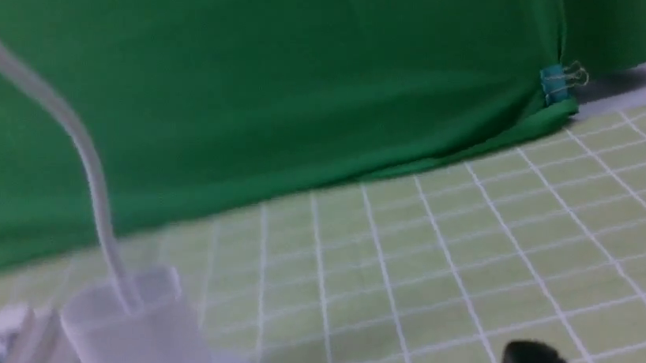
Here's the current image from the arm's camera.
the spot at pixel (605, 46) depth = 69.4 cm.
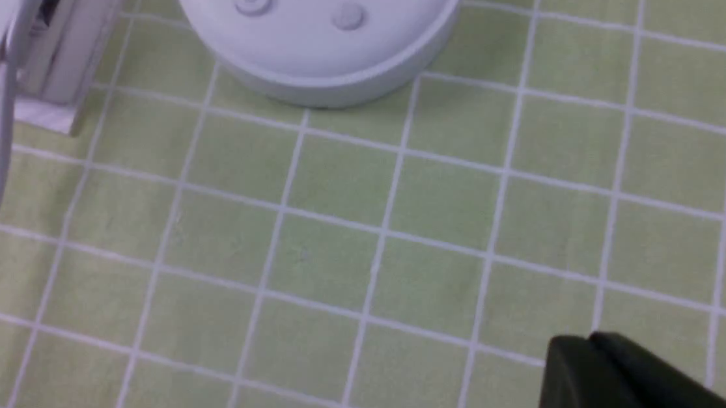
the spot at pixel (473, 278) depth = 25.7 cm.
